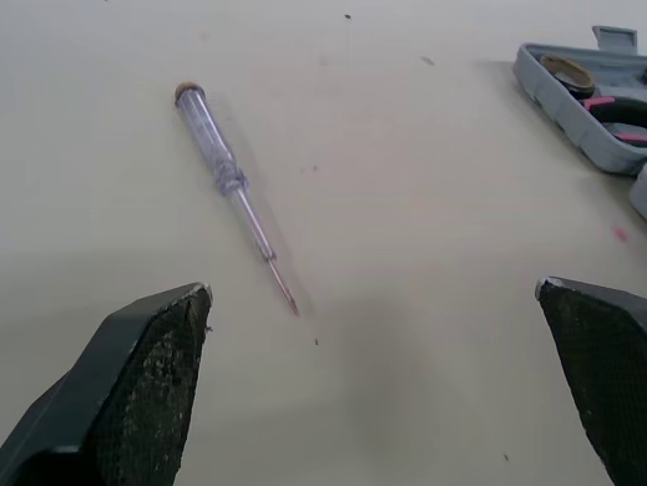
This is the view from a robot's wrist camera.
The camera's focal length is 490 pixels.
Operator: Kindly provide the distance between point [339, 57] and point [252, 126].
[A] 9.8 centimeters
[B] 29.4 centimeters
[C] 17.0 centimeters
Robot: A
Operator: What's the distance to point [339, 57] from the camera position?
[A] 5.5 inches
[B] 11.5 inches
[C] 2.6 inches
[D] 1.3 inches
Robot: B
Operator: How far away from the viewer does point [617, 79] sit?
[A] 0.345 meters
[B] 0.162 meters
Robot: A
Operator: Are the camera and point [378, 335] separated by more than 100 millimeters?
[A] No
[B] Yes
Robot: B
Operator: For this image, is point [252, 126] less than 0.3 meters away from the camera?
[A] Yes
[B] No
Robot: A
